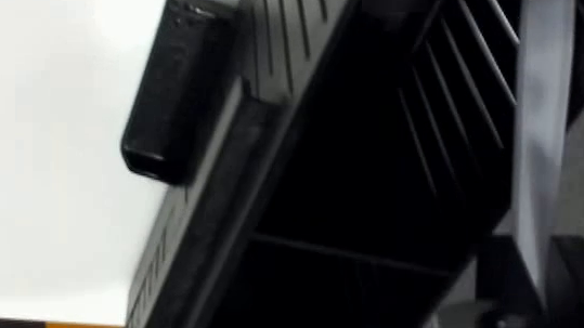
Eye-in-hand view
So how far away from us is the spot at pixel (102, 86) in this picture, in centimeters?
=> 29.2 cm
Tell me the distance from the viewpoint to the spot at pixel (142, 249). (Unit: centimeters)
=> 34.5 cm
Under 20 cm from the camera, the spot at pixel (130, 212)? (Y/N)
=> N
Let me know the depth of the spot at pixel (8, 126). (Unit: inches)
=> 11.8 in
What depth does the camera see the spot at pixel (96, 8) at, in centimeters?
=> 27.4 cm
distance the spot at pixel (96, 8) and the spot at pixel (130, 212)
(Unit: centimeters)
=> 9.1 cm
